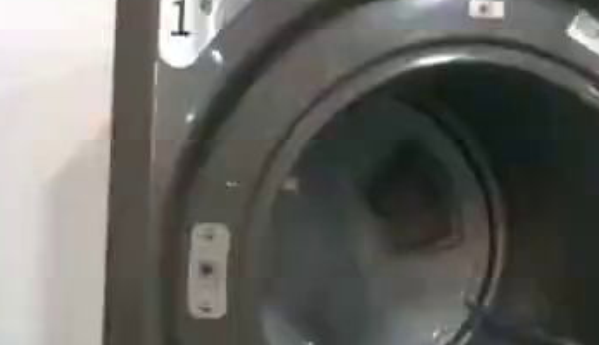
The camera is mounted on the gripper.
Q1. Locate the dryer with one point.
A1. x=204, y=256

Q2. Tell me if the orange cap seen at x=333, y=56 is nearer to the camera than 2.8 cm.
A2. orange cap not found

